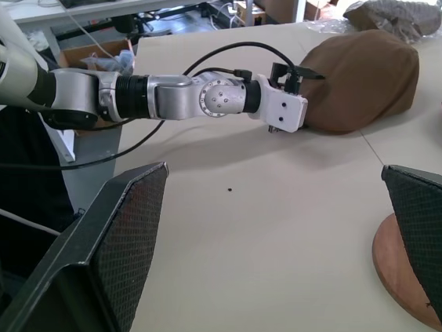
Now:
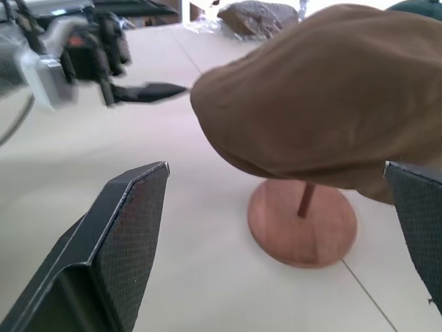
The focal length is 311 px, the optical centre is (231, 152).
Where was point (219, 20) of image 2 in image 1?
[344, 20]
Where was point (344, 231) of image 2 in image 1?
out of view
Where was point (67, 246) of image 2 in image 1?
on the gripper
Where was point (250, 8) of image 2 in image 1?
[385, 7]
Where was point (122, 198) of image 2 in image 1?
on the gripper
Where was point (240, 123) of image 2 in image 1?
moved
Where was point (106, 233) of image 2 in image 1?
on the gripper
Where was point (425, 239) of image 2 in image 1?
on the gripper
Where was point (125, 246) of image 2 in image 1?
on the gripper
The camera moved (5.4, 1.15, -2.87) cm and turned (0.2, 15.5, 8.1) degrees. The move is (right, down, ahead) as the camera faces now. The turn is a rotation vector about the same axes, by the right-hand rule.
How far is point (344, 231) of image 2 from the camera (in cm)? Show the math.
Same point in image 1: out of view, so can't triangulate
Depth by eye ≈ 39.0 cm
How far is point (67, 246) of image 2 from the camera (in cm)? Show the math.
Same point in image 1: it moves with the camera, so can't triangulate
Depth by eye ≈ 5.9 cm
